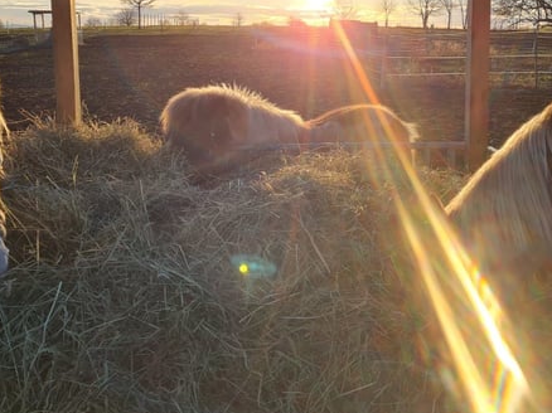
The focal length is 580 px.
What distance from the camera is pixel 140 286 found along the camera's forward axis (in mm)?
1966

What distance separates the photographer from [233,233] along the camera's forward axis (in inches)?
85.3

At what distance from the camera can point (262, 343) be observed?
6.04ft

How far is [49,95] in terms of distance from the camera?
1254cm

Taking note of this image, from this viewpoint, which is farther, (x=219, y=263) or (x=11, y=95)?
(x=11, y=95)

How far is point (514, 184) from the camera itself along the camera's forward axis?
2093 mm

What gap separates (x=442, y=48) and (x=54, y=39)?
61.1 ft

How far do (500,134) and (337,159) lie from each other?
696cm

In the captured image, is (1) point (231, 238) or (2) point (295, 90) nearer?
(1) point (231, 238)

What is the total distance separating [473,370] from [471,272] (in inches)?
13.5

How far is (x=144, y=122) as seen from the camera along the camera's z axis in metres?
9.19

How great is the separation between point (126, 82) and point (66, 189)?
12990mm

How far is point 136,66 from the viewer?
18985 mm

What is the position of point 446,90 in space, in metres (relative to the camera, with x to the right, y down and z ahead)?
(4.34, -2.97, 14.47)

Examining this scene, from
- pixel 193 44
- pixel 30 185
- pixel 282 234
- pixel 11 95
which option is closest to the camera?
pixel 282 234

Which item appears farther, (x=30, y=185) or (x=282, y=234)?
(x=30, y=185)

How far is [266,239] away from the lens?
2126mm

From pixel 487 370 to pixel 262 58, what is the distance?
2146cm

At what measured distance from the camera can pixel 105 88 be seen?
1367 cm

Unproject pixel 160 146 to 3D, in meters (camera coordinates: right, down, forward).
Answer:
(-0.83, -0.43, 4.13)

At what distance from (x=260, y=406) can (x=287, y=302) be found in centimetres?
34

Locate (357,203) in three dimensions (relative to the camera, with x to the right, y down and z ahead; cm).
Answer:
(33, -1, 234)

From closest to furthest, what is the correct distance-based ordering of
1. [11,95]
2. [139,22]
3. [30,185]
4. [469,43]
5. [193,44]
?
[30,185] < [469,43] < [11,95] < [193,44] < [139,22]
